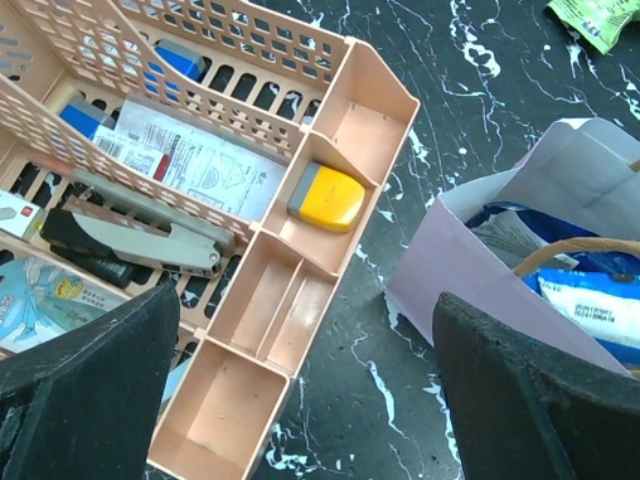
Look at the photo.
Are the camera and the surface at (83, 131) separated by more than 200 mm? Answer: yes
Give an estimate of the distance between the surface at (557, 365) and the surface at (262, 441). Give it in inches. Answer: Estimated: 9.8 in.
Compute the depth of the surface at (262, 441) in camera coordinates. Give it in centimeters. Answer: Maybe 30.3 cm.
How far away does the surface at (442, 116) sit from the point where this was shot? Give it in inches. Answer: The surface at (442, 116) sits about 17.8 in away.
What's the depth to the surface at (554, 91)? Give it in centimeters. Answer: About 45.5 cm from the camera.
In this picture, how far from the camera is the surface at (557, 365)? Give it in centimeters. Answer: It's about 9.0 cm away.
